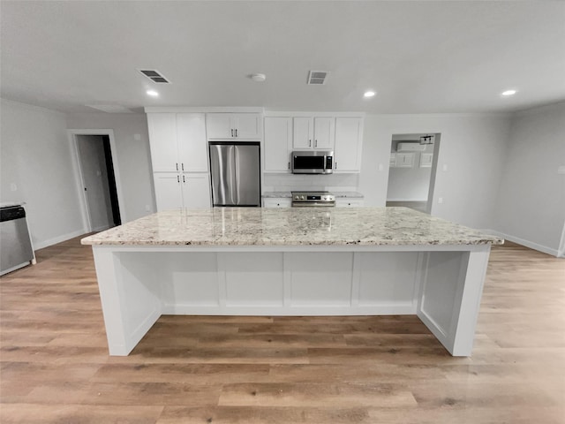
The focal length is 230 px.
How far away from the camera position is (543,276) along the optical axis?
2.91 metres

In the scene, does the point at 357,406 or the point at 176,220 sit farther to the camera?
the point at 176,220

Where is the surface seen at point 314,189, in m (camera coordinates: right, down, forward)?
(0.65, -0.45, 4.64)

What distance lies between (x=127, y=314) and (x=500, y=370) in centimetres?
261

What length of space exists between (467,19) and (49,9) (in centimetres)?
271

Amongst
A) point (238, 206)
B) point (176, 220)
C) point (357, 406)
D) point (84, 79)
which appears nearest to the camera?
point (357, 406)

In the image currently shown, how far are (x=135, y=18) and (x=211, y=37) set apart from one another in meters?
0.49

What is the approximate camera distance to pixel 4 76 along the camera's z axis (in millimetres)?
2473

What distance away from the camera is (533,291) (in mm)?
2547

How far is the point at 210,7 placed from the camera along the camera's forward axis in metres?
1.44

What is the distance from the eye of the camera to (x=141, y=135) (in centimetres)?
437

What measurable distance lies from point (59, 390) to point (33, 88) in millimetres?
3502

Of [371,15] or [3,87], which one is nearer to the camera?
[371,15]

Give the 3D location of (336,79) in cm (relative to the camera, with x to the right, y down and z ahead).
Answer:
(61, -149, 260)

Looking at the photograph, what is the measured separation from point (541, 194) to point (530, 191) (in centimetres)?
21

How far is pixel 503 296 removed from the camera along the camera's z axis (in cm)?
246

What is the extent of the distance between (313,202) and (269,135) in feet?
4.77

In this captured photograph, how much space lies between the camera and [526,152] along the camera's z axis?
407cm

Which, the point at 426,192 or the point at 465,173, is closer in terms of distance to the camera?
the point at 465,173

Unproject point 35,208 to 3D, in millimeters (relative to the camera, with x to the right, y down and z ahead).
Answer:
(-4054, -51, 3783)

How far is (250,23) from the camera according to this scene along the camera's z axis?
1.59 m

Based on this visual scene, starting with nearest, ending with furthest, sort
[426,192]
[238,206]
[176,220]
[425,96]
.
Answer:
[176,220], [425,96], [238,206], [426,192]

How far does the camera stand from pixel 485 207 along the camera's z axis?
183 inches
